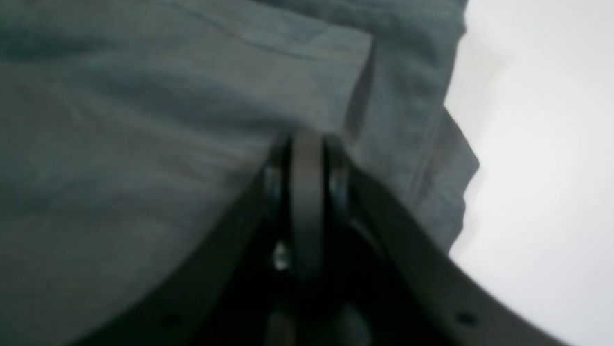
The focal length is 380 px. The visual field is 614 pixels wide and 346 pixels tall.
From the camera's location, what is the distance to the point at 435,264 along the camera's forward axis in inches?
2.73

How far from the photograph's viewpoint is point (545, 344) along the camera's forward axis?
0.052 meters

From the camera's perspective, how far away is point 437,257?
0.071m

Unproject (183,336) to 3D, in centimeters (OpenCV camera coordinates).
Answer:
(-1.8, 2.3, 5.3)

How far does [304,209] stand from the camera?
0.090 meters

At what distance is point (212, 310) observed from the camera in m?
0.059

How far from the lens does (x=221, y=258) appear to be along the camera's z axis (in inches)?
2.78

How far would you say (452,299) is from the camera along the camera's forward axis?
61 millimetres

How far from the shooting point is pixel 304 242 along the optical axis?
91 mm

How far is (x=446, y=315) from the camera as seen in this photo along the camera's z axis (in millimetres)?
57
